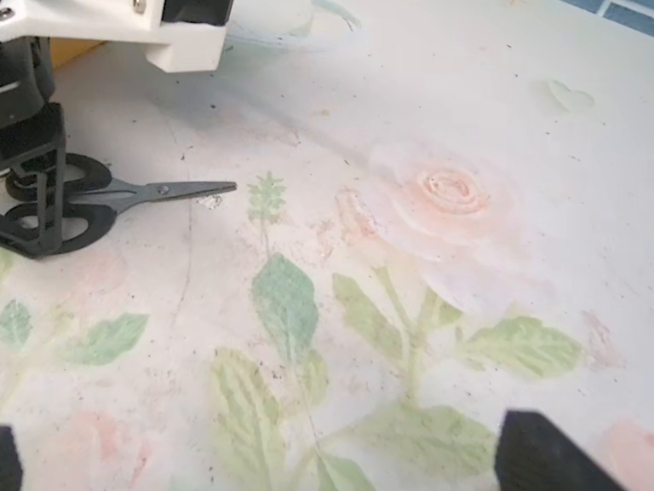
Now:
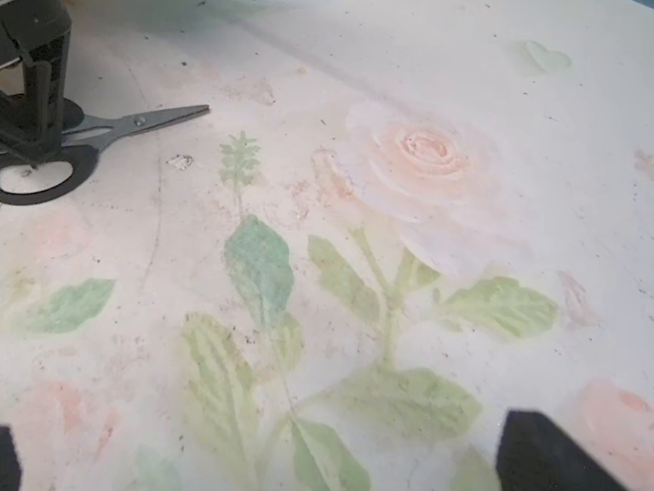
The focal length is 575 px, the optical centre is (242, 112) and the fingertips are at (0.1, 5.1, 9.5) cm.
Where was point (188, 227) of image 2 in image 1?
[217, 264]
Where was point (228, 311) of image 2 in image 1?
[256, 347]
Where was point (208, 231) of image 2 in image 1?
[236, 268]
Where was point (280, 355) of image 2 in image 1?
[306, 390]
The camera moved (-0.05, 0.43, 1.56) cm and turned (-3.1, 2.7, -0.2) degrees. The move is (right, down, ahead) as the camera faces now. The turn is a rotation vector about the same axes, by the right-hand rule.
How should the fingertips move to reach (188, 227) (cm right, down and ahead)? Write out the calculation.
In image 1: (217, 264)
Lens distortion: small
Corrected for the turn = (217, 264) rotated by (3.1, -2.7, 0.2) degrees = (190, 231)
Parallax in y = 231 - 227 = 4 px, too small to triangulate
Estimated depth: about 27.0 cm
Right of the camera: about -2.5 cm
Down from the camera: about 5.0 cm
From the fingertips = (right, down, depth) - fingertips = (-2.5, 5.0, 27.0) - (0.1, 5.1, 9.5) = (-2.6, -0.1, 17.5) cm
Between the fingers? no
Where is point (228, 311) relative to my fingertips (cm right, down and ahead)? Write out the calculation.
In image 1: (256, 347)
Lens distortion: small
Corrected for the turn = (256, 347) rotated by (3.1, -2.7, 0.2) degrees = (228, 311)
Parallax in x = 228 - 228 = 0 px, too small to triangulate
Estimated depth: about 24.4 cm
Right of the camera: about -0.6 cm
Down from the camera: about 7.9 cm
From the fingertips = (right, down, depth) - fingertips = (-0.6, 7.9, 24.4) - (0.1, 5.1, 9.5) = (-0.7, 2.8, 14.9) cm
Between the fingers? no
